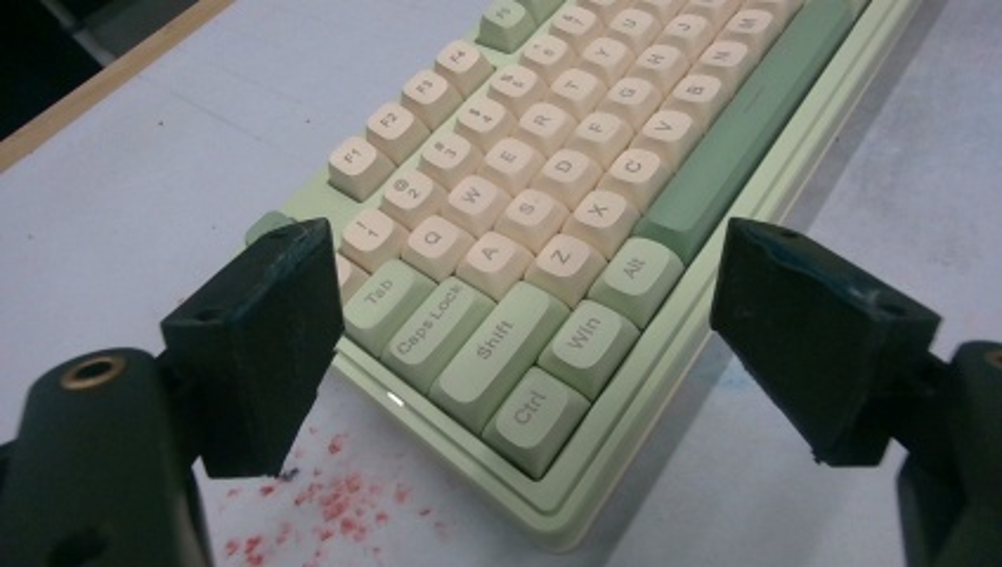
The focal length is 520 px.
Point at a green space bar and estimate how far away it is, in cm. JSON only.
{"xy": [679, 220], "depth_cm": 14.2}
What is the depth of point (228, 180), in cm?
25.1
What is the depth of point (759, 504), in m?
0.13
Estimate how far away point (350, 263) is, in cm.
15.5
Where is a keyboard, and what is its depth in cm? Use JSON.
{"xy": [613, 124], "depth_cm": 16.5}
